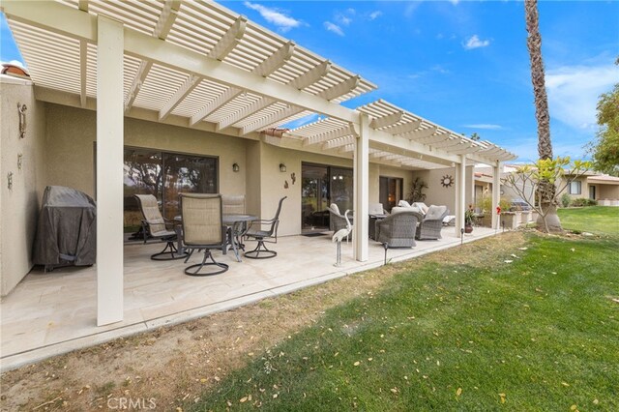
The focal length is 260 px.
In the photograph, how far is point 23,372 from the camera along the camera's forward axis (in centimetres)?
184

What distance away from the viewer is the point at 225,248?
165 inches

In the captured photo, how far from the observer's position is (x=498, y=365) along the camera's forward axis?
2074 millimetres

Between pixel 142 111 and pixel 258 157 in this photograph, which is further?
pixel 258 157

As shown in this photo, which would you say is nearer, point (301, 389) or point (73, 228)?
point (301, 389)

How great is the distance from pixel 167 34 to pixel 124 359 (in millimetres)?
3075

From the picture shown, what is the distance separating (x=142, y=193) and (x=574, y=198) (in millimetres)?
32210

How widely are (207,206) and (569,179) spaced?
11323 millimetres

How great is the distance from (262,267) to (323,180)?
5397 millimetres

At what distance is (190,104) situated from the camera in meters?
5.37

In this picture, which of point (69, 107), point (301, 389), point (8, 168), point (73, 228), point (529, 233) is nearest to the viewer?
point (301, 389)

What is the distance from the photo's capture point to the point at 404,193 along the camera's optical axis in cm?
1295

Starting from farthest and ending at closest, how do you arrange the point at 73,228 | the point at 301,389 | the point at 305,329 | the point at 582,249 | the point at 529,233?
the point at 529,233 → the point at 582,249 → the point at 73,228 → the point at 305,329 → the point at 301,389

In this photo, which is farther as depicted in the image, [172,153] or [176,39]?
[172,153]

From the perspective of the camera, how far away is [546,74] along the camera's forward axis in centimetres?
882

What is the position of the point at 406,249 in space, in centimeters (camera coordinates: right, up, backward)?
(235, -104, -634)

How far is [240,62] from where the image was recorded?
3412 millimetres

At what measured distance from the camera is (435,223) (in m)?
7.43

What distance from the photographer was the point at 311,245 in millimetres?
6695

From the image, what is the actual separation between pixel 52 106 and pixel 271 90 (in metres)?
4.92

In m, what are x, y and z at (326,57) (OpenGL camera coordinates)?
(0.23, 1.98, -3.51)

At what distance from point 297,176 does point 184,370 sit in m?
6.87

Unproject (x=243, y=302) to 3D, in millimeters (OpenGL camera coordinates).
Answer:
(-772, -1121, -3061)
